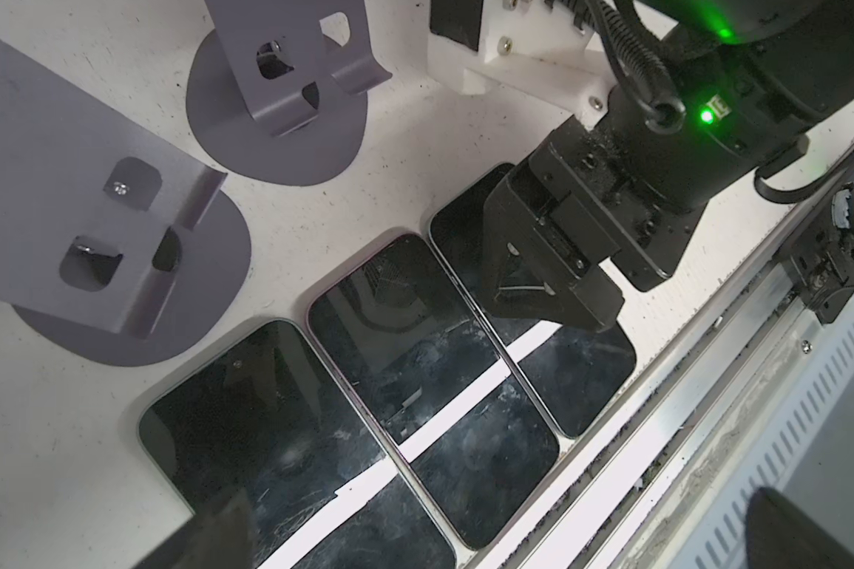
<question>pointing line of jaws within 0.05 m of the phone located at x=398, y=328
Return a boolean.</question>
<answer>False</answer>
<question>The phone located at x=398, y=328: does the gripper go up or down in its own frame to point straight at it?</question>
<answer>Down</answer>
